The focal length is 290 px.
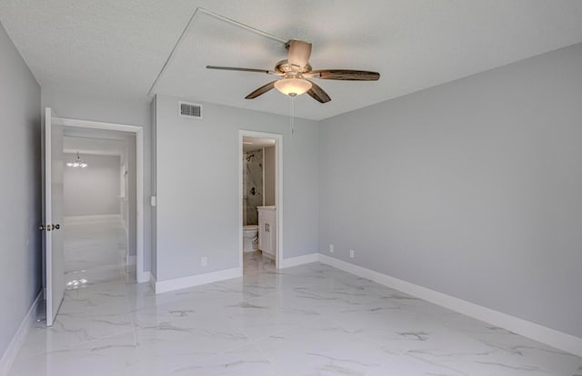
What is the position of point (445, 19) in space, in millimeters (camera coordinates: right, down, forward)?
(1071, -1169, 2027)

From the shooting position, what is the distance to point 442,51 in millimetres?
2500

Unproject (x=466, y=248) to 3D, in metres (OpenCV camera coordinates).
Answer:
(1.85, 0.64, 3.09)

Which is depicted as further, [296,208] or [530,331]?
[296,208]

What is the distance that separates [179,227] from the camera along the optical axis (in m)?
3.85

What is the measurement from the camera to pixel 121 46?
2.41 meters

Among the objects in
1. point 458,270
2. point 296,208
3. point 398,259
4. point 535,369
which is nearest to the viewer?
point 535,369

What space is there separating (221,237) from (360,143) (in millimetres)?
2453

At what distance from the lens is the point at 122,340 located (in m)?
2.57

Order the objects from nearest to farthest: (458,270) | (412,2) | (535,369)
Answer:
(412,2)
(535,369)
(458,270)

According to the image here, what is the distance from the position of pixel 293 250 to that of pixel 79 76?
366 centimetres

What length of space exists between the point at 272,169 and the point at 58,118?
3.99m

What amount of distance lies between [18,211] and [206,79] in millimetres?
2080

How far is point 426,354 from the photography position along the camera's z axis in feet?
7.74

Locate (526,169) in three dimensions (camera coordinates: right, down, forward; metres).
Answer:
(2.14, -0.16, 2.65)

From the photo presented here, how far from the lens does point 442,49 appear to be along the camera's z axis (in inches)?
97.1

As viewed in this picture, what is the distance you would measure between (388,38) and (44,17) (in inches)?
97.1

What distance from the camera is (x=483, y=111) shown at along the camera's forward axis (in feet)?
9.62

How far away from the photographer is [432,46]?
242cm

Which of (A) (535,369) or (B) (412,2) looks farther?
(A) (535,369)

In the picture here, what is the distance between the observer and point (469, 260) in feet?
10.0

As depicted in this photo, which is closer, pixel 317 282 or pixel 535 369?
pixel 535 369

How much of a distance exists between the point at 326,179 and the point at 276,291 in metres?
2.08
